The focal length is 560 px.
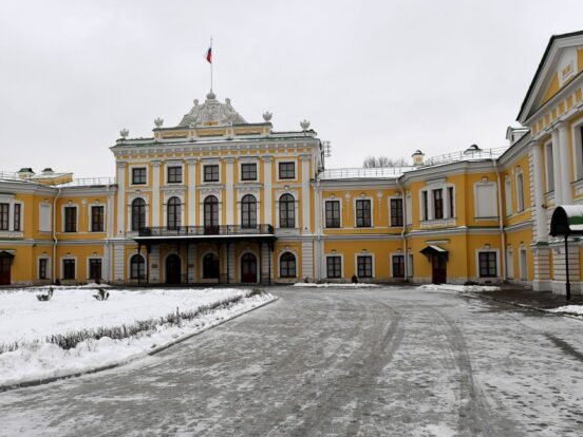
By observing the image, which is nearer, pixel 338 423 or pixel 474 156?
pixel 338 423

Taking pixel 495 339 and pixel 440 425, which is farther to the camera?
pixel 495 339

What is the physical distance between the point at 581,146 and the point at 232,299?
14.4 m

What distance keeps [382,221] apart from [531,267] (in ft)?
42.1

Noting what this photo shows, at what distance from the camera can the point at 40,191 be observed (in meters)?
39.8

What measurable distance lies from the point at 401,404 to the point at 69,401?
3.66 metres

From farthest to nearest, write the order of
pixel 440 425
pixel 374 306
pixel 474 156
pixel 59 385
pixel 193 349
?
pixel 474 156 → pixel 374 306 → pixel 193 349 → pixel 59 385 → pixel 440 425

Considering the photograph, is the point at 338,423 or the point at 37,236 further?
the point at 37,236

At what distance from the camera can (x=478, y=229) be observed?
114 feet

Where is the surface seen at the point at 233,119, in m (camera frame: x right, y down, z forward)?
(-4.48, -7.66, 42.93)

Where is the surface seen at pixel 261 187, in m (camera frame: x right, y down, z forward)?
(-2.21, -2.26, 40.30)

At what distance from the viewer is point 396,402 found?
19.8 feet

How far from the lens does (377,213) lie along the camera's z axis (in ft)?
131

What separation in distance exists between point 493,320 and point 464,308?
345cm

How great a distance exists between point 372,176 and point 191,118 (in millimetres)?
14604

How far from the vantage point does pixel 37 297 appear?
20568 mm

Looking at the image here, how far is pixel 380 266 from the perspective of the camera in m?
39.3

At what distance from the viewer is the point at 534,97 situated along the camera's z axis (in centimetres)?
2490

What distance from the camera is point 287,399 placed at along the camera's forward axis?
6.13 metres

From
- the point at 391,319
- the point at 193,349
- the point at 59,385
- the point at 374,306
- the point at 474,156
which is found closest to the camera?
the point at 59,385

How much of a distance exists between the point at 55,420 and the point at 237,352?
14.1ft

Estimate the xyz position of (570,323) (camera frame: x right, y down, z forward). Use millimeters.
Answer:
(6524, 2465, 13506)

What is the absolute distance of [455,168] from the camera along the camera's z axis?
3513 centimetres
